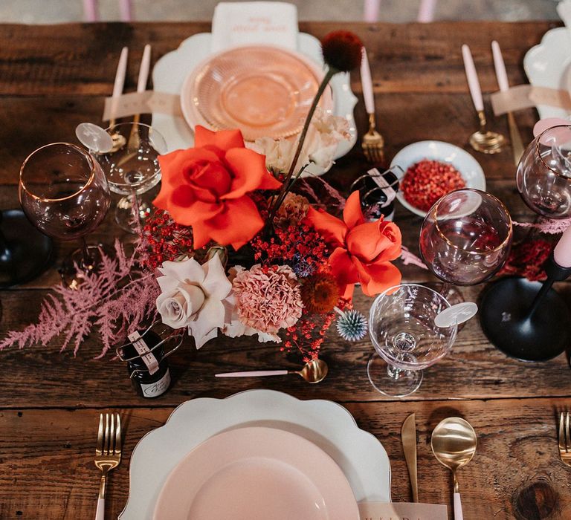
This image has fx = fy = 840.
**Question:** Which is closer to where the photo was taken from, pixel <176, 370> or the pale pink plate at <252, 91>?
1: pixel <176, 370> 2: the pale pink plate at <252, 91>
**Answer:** 1

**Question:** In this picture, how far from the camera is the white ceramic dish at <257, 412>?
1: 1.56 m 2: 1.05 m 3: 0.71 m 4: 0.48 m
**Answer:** 2

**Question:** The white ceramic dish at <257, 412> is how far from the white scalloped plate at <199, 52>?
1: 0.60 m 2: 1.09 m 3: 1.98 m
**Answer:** 1

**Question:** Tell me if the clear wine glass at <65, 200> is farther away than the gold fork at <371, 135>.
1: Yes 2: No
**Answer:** 2

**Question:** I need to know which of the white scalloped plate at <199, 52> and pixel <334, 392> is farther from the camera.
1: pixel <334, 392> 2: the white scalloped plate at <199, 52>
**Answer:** 2

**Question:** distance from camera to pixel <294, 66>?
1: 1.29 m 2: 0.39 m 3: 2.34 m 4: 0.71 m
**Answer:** 1

